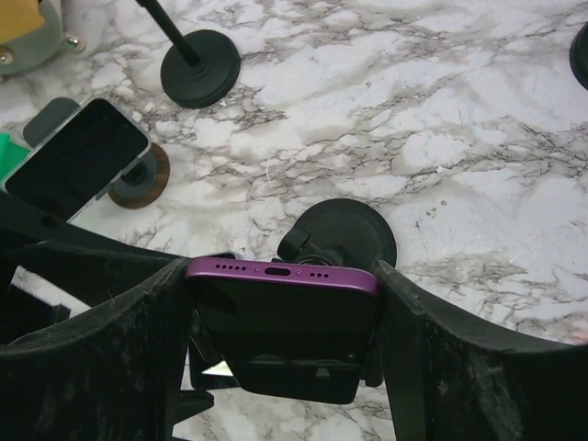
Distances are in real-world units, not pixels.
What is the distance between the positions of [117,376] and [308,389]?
0.333 ft

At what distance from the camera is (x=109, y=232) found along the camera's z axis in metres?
0.465

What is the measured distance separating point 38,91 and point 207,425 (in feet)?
1.802

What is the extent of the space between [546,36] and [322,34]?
0.253 meters

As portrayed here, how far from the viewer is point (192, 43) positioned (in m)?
0.478

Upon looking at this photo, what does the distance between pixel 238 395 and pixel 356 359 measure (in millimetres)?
286

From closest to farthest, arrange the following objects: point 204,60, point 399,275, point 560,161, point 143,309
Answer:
point 143,309 → point 399,275 → point 560,161 → point 204,60

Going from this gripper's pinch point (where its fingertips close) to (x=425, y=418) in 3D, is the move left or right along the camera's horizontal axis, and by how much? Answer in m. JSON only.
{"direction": "right", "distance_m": 0.036}

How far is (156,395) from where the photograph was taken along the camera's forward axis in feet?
0.343

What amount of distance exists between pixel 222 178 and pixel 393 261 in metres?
0.225

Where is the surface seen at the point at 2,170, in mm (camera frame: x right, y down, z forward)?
(-362, -65, 437)

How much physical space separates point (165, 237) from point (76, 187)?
111 millimetres

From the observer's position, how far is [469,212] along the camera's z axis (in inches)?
14.52

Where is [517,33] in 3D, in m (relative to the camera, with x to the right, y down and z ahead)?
(0.248, -0.213, 0.399)

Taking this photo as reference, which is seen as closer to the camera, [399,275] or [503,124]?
[399,275]

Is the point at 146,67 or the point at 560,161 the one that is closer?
the point at 560,161

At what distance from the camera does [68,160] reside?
380mm

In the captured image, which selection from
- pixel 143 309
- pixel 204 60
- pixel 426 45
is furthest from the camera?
pixel 204 60

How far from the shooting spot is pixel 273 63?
465mm

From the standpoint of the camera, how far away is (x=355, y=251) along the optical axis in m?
0.368

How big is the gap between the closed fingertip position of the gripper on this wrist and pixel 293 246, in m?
0.084

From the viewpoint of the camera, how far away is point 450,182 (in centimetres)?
38.0

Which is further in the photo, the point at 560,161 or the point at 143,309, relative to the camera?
the point at 560,161

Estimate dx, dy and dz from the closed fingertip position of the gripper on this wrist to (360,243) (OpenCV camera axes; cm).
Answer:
(7.1, 0.2, 22.2)

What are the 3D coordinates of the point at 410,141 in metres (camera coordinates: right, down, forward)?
(0.126, -0.090, 0.400)

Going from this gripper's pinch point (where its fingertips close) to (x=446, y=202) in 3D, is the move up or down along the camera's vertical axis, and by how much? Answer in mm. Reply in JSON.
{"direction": "up", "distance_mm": 41}

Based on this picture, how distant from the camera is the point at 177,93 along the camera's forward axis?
47.0cm
